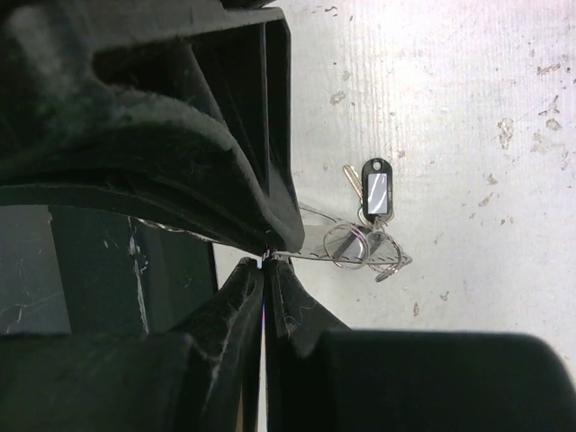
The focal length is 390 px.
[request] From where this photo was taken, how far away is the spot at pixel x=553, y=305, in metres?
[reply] The depth is 0.305 m.
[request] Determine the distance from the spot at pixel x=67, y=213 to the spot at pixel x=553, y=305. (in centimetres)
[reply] Somewhere around 39.4 cm.
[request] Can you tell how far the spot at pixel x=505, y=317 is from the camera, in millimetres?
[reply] That's 309 mm.
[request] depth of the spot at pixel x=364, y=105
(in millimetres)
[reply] I'd say 290 mm.
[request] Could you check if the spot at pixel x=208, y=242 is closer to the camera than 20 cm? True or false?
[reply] False.
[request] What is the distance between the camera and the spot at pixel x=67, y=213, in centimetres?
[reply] It's roughly 31.8 cm from the lens.
